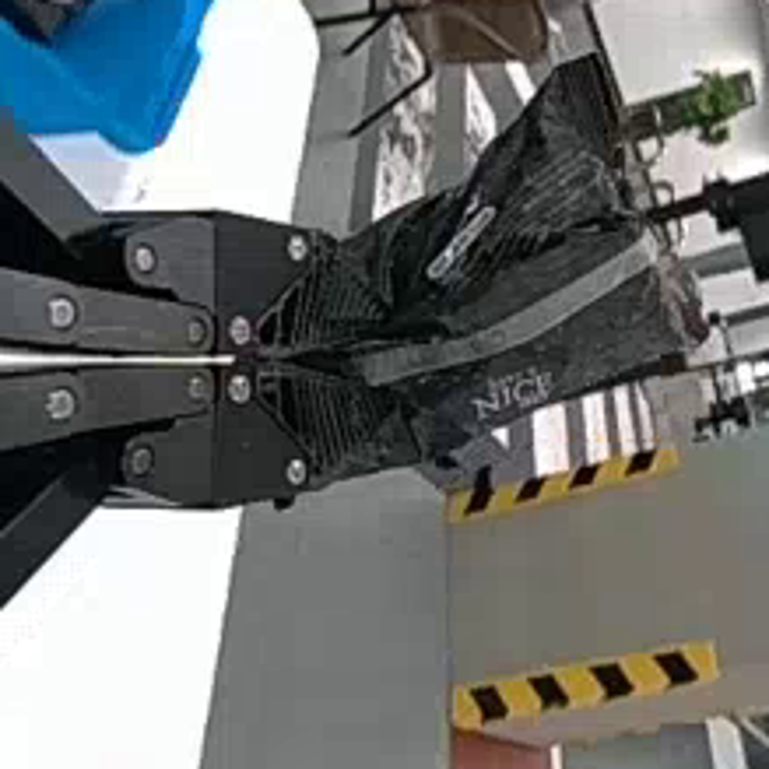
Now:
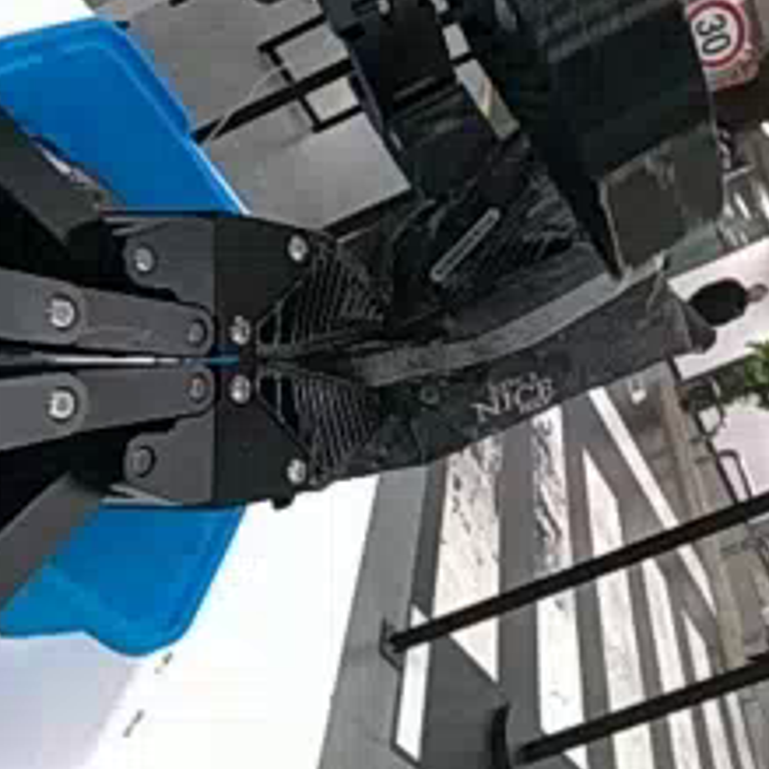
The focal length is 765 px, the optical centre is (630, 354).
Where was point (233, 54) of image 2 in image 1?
out of view
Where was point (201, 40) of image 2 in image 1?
out of view
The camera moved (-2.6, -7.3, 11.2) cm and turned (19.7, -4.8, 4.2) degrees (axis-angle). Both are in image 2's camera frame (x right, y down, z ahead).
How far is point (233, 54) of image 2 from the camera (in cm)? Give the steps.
Same point in image 1: out of view, so can't triangulate
Depth ≈ 257.4 cm
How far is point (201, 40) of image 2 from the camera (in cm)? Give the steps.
Same point in image 1: out of view, so can't triangulate
Depth ≈ 243.5 cm
